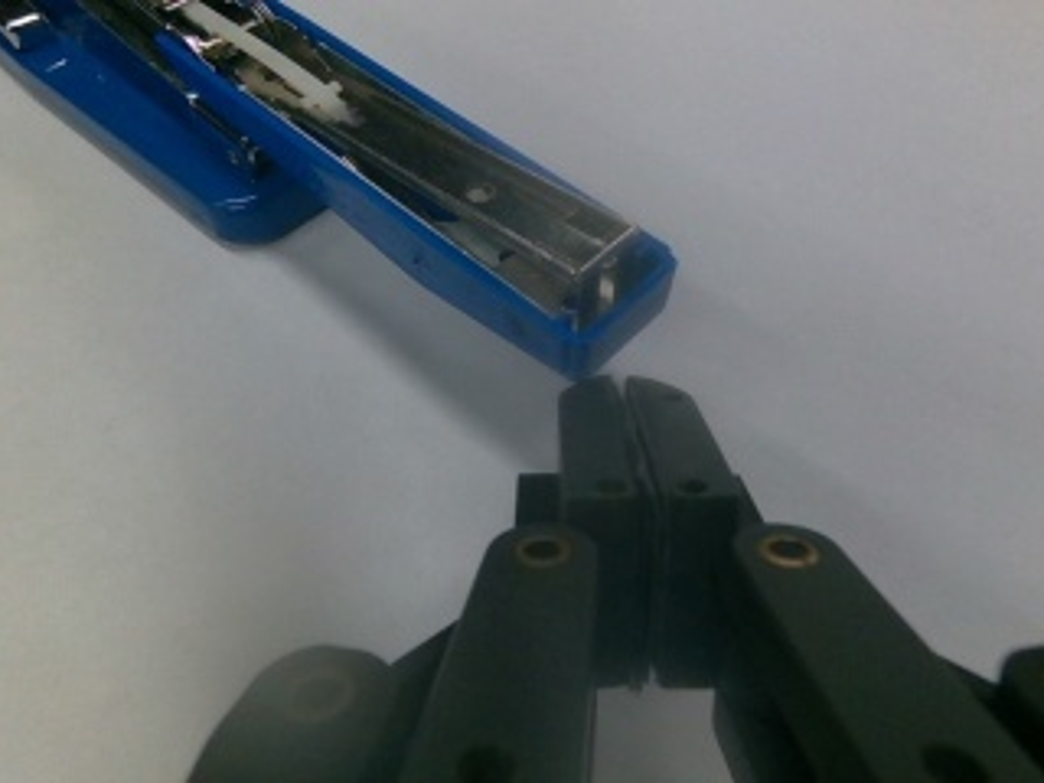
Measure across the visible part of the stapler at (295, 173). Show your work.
Physical size ≈ 4.6 cm
Endpoints: (250, 245), (367, 60)
Apparent size = √((367 - 250)² + (245 - 60)²) = 219 px
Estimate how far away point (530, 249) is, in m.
0.10
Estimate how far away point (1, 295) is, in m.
0.14
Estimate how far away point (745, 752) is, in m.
0.07
